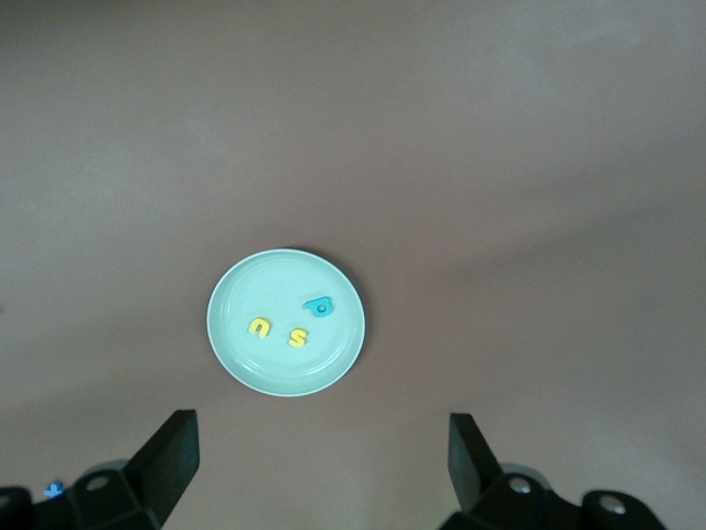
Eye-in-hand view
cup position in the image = Not in frame.
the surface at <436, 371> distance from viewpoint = 0.585 m.
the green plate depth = 0.567 m.
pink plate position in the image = Can't see any pink plate.
